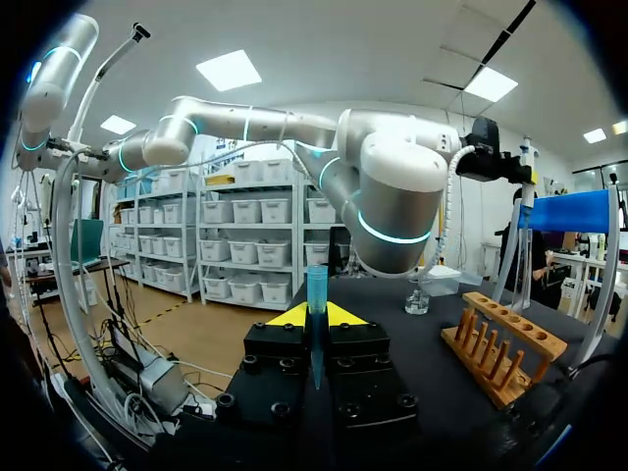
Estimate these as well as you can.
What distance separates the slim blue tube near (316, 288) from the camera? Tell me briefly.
It's roughly 0.10 meters from the lens.
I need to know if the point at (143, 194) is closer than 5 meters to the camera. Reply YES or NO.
YES
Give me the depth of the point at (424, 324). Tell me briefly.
Roughly 0.36 meters from the viewpoint.
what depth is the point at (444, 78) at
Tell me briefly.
Approximately 1.56 meters.
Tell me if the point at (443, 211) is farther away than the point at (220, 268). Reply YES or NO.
NO
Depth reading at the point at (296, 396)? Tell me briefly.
That's 0.05 meters.
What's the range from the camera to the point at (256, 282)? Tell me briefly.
Roughly 2.06 meters.
